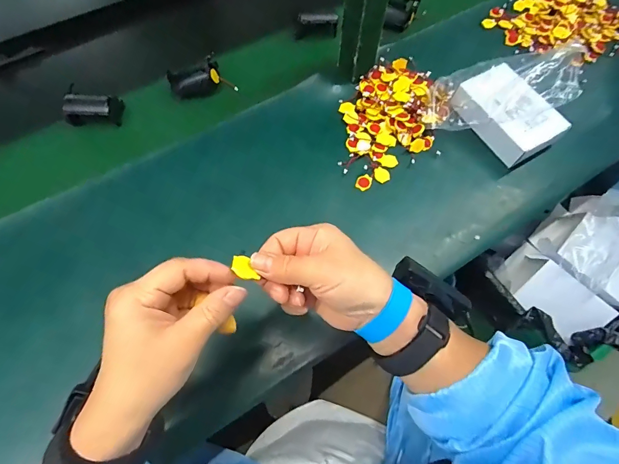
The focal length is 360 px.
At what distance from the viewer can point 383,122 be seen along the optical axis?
20.99 inches

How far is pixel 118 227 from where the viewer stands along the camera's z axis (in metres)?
0.461

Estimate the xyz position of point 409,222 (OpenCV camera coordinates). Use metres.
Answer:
(0.132, -0.013, 0.481)

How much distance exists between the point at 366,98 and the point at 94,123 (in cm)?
40.4

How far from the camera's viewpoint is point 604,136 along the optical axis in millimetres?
554

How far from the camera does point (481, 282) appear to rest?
645 millimetres

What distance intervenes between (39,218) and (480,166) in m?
0.592

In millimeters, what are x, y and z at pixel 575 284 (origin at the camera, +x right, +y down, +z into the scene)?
(426, 85, 584)

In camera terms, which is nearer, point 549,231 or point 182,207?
point 182,207

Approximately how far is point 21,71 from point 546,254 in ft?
3.013

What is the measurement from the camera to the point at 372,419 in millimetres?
531

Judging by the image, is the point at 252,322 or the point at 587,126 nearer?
the point at 252,322

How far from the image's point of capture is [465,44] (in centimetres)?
63.1

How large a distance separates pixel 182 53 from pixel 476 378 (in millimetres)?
658

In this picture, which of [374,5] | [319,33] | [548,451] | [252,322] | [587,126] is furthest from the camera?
[319,33]

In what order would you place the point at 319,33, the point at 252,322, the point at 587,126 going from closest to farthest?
the point at 252,322
the point at 587,126
the point at 319,33

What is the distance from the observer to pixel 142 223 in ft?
1.530

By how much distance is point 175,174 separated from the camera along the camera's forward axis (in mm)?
481

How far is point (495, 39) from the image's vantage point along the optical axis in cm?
63.5

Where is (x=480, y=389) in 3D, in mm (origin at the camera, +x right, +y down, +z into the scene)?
(129, 119, 275)

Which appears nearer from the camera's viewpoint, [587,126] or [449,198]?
[449,198]

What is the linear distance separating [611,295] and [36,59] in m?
1.003

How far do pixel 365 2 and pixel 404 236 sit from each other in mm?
297
